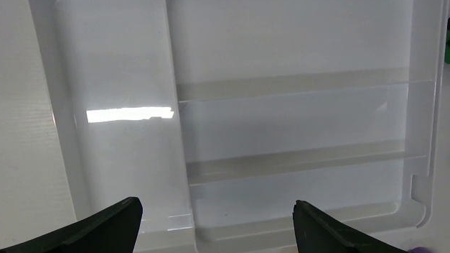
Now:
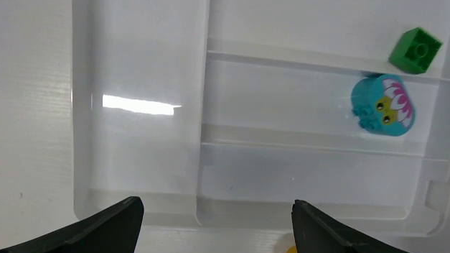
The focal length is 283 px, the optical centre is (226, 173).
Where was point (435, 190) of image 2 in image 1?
[419, 184]
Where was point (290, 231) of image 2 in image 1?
[288, 243]
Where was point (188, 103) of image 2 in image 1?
[171, 145]
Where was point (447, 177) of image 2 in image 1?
[427, 172]
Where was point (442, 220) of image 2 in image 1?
[429, 212]
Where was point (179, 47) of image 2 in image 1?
[154, 97]
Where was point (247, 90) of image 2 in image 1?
[225, 124]
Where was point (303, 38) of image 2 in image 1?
[269, 65]
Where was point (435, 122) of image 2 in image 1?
[410, 119]
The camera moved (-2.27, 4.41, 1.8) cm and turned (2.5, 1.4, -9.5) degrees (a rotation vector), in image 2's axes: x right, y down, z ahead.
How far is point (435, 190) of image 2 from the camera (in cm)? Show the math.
Same point in image 1: (419, 184)
Lens distortion: small
With the camera's turn undone = (419, 184) rotated by (-2.5, -1.4, 9.5) degrees = (405, 227)
Disparity in y = 227 - 190 = 37 px
Pixels from centre = 227 - 173 = 54 px
Depth = (focal length × move down - pixels from centre × move ahead) / disparity = (283 × 4.41 - 54 × 1.8) / 37 = (1248.03 - 97.2) / 37 = 1150.83 / 37 = 31.1 cm
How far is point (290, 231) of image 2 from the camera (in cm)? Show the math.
Same point in image 1: (288, 243)
Lens distortion: small
With the camera's turn undone = (288, 243) rotated by (-2.5, -1.4, 9.5) degrees = (268, 265)
Disparity in y = 265 - 231 = 34 px
Pixels from centre = 265 - 173 = 92 px
Depth = (focal length × move down - pixels from centre × move ahead) / disparity = (283 × 4.41 - 92 × 1.8) / 34 = (1248.03 - 165.6) / 34 = 1082.43 / 34 = 31.8 cm
